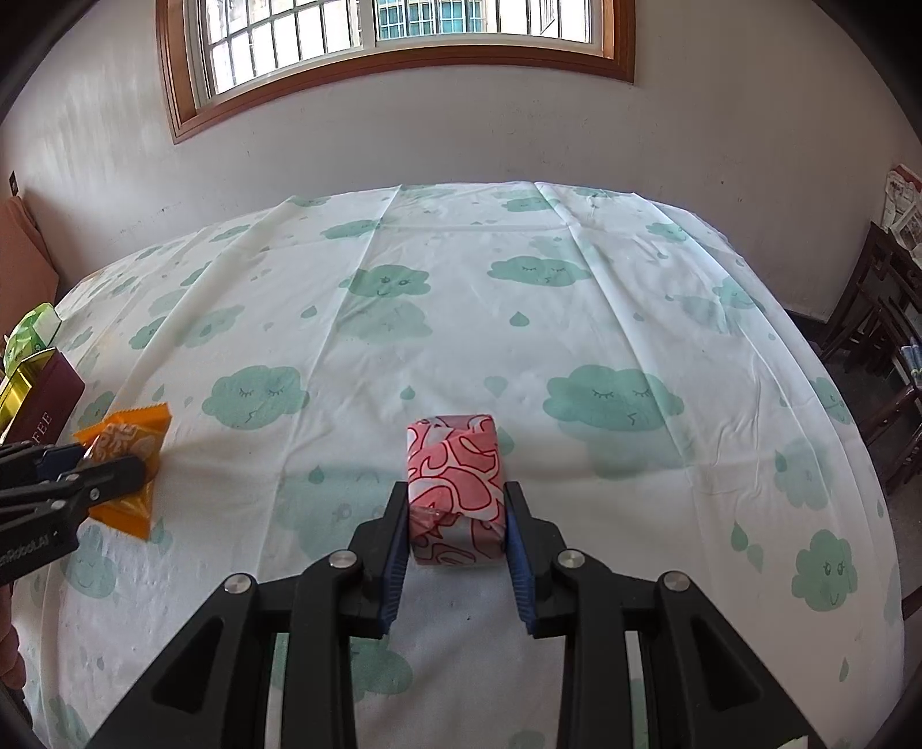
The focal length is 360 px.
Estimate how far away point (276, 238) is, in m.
0.316
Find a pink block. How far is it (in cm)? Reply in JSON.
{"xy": [453, 453], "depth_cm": 11.4}
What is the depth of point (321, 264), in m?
0.263
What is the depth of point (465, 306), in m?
0.210
